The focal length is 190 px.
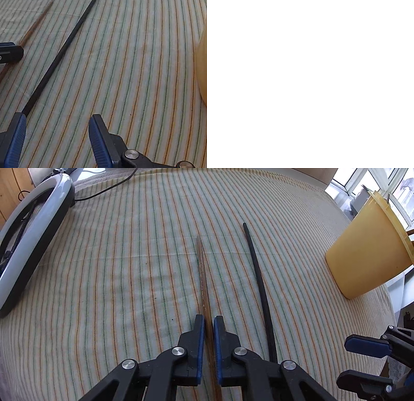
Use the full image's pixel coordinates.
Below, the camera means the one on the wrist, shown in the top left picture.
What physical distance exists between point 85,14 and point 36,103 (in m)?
0.122

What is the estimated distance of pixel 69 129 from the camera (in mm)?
167

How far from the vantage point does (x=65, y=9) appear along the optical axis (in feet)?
0.762

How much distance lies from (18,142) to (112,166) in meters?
0.050

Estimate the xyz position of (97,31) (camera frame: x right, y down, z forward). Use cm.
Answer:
(-0.6, -5.9, 21.2)

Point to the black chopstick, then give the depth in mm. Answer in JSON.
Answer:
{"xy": [63, 50], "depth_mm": 201}

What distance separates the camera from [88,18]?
0.726 feet

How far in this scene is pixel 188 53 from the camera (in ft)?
0.621

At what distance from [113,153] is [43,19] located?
0.665 feet

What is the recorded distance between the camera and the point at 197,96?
169 mm

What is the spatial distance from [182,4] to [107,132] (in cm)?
20.2

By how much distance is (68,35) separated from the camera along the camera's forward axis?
8.39 inches

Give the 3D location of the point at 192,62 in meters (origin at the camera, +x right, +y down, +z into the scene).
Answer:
(0.096, -0.020, 0.184)

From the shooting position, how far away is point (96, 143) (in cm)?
9.9

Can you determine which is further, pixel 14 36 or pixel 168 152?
pixel 14 36

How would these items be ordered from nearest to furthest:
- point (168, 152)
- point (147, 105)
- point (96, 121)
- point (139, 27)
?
1. point (96, 121)
2. point (168, 152)
3. point (147, 105)
4. point (139, 27)

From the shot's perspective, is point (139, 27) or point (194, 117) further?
point (139, 27)

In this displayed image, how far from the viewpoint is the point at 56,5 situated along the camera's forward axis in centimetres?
23.8
